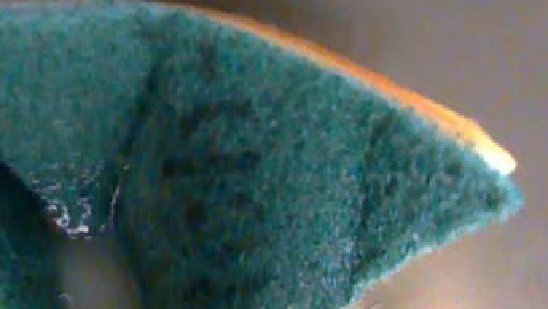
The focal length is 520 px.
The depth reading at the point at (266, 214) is 0.07 m.
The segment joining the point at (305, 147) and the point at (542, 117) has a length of 0.05 m.
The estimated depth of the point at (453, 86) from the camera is 0.10 m.
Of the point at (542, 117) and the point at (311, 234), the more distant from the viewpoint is the point at (542, 117).
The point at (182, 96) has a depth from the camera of 0.07 m.
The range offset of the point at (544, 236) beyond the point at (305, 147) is 0.03 m.
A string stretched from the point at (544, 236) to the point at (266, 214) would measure 0.06 m.
